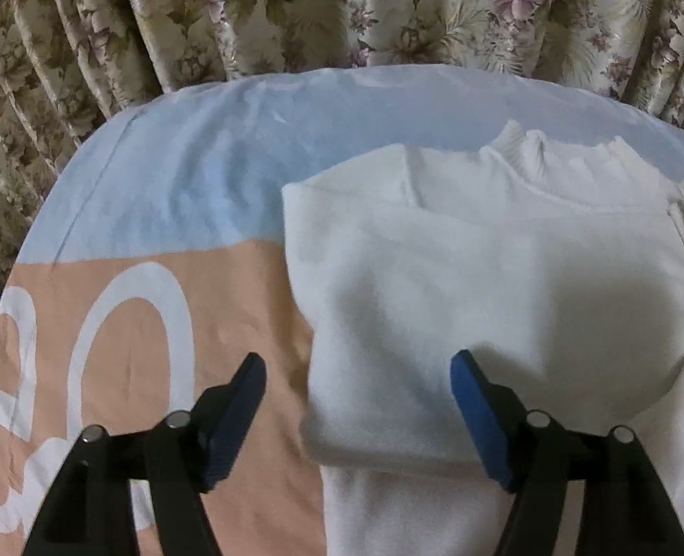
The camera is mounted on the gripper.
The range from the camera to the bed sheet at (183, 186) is 21.0 cm.
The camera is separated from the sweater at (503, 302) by 13.1 cm.
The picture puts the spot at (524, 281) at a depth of 13.6 cm.
